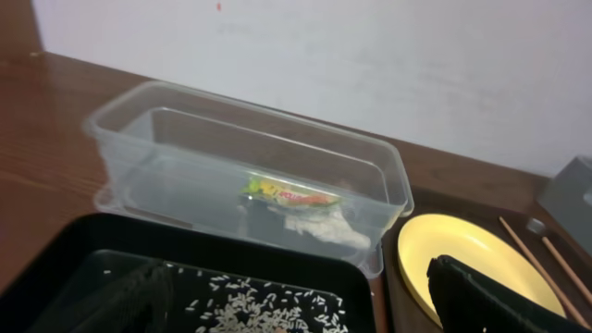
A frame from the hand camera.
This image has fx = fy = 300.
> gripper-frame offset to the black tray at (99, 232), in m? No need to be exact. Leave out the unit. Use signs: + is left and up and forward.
[+0.18, -0.10, +0.14]
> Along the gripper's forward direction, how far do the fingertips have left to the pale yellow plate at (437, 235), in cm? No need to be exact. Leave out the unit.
25
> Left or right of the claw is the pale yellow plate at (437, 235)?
right
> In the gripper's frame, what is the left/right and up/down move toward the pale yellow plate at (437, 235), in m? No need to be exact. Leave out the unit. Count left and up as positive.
[-0.18, -0.18]
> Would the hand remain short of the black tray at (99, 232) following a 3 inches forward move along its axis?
Yes.
